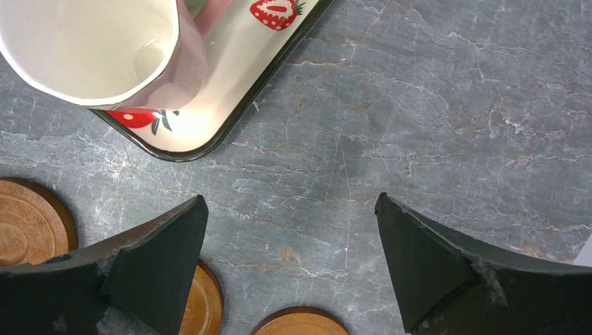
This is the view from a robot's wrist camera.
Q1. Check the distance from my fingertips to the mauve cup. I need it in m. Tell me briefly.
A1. 0.164 m from the fingertips.

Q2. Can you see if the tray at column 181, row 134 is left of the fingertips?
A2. yes

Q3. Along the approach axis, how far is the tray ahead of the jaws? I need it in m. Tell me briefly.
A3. About 0.102 m.

